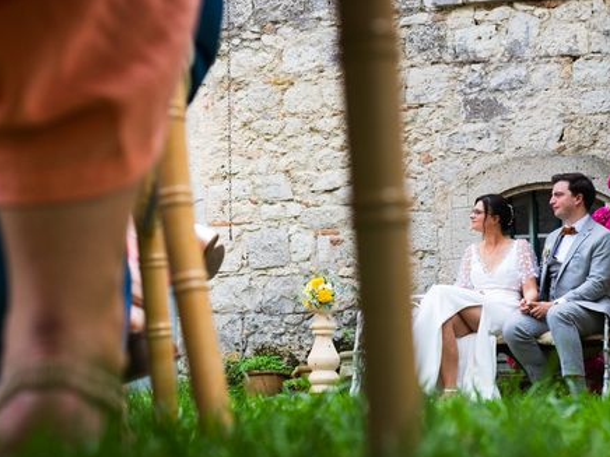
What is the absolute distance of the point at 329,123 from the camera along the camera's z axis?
9567 mm

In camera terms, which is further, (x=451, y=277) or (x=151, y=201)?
(x=451, y=277)

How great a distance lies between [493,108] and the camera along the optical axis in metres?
9.32

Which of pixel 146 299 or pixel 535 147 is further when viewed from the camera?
pixel 535 147

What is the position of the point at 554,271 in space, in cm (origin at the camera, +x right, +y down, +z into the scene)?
(153, 27, 811)

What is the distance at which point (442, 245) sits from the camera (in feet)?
30.5

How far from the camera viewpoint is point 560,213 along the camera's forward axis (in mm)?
8127

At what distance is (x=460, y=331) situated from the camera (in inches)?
321

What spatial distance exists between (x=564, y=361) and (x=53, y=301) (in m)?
6.76

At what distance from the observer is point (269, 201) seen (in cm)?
956

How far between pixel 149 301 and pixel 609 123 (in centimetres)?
757

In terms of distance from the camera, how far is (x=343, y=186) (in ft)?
31.1

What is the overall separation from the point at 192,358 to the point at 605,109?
305 inches

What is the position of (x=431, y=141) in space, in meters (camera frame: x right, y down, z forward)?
(0.90, -0.62, 9.41)

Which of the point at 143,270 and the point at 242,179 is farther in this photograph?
the point at 242,179

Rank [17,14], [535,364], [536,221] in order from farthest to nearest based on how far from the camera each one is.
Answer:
[536,221] → [535,364] → [17,14]

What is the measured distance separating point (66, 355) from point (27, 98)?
227 mm

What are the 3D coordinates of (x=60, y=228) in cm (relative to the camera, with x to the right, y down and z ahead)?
(-22, 0, 116)

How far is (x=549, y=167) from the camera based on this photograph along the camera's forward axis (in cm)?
921

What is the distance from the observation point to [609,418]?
89.2 inches

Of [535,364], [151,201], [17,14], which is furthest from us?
[535,364]

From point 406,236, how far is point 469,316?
706 centimetres

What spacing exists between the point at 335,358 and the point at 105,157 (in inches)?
269
